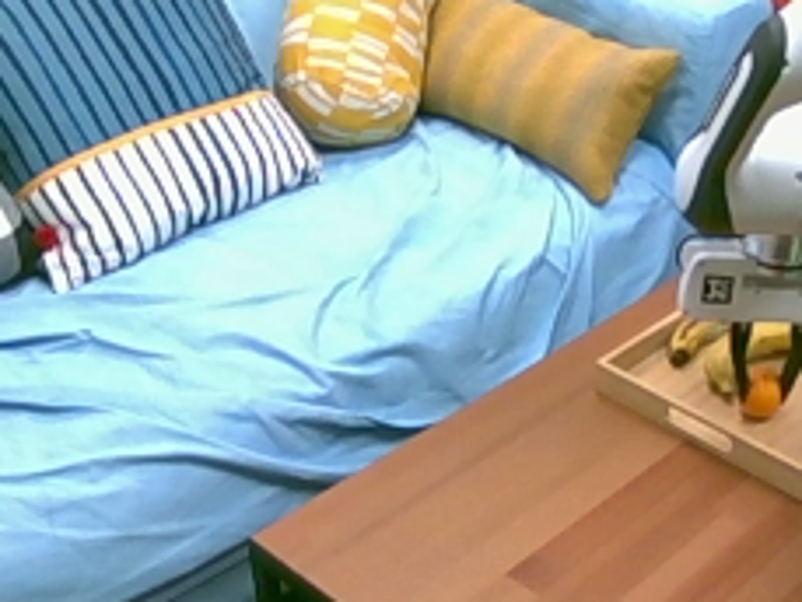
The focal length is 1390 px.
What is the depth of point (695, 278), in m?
1.419
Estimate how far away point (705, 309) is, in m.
1.434
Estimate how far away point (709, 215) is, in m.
1.256
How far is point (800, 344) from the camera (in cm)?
145.8
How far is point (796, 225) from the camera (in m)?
1.273
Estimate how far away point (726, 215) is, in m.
1.252
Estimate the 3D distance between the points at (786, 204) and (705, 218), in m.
0.073
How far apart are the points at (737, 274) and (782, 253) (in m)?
0.059
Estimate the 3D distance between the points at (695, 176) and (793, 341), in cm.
27.5
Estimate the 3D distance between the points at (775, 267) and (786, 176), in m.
0.167
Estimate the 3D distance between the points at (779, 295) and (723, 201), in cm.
21.4
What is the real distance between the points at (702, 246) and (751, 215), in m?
0.165
